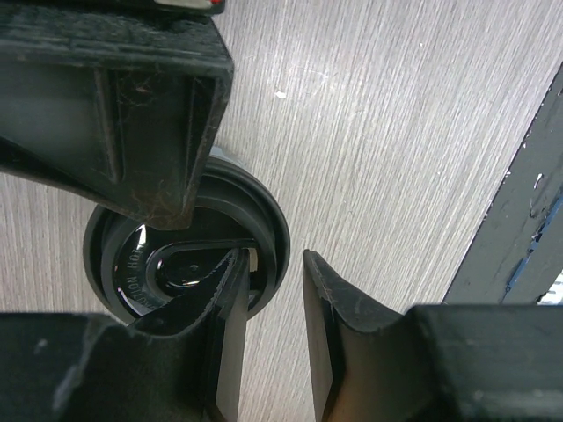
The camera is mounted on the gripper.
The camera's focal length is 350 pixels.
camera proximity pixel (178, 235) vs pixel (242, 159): pixel (178, 235)
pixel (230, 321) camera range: 9 cm
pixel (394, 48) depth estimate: 22 cm
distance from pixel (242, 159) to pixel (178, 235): 11 cm
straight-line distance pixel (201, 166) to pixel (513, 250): 31 cm
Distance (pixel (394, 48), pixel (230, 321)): 21 cm
